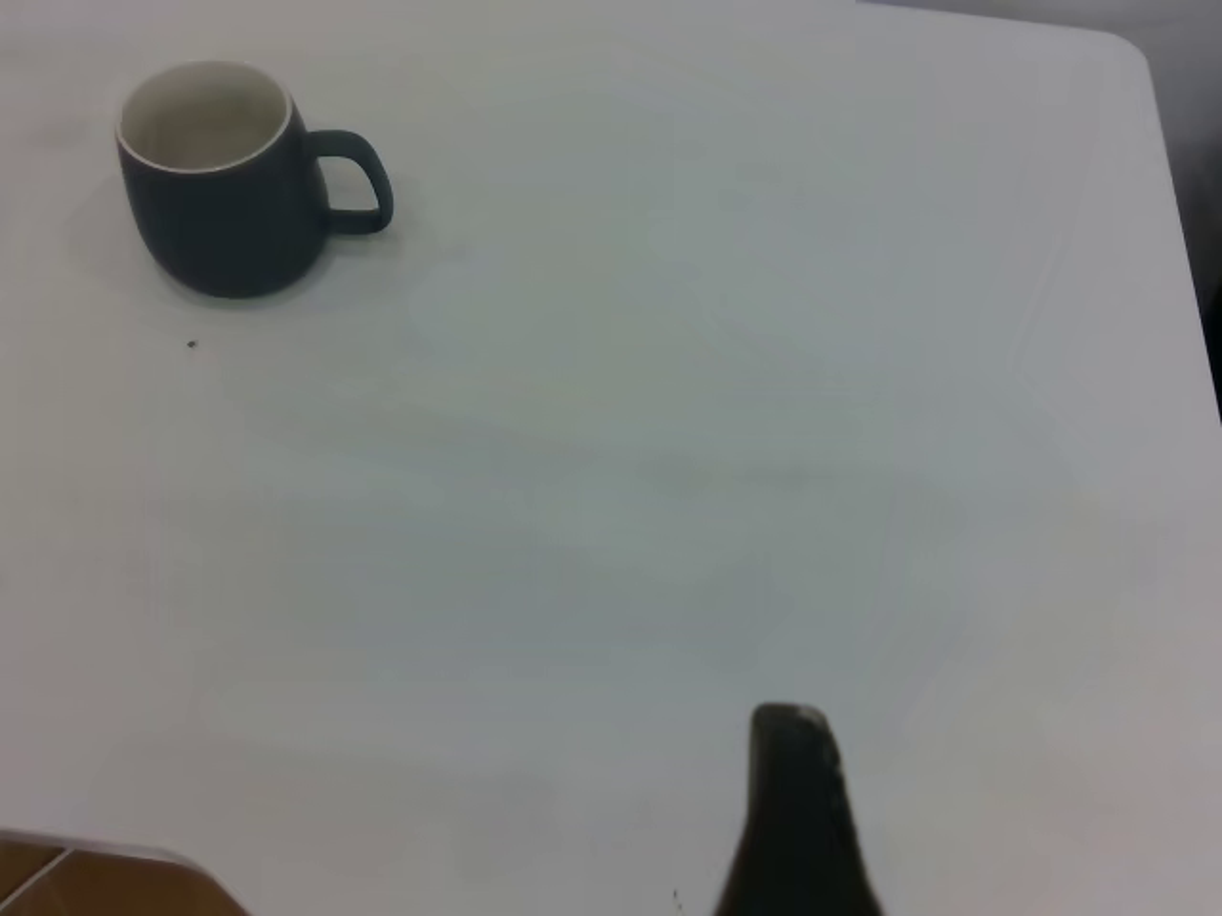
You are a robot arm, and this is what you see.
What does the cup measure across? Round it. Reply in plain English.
Measured across, the cup comes to 0.10 metres.
